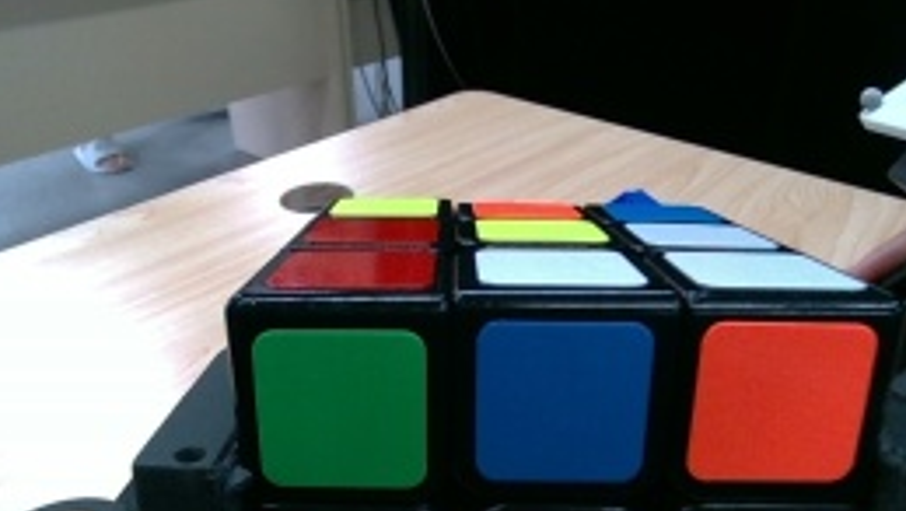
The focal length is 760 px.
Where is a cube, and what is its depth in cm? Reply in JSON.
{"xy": [557, 481], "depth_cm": 7.2}
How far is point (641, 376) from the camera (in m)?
0.07
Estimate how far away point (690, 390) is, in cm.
6.9
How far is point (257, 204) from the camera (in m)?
0.50
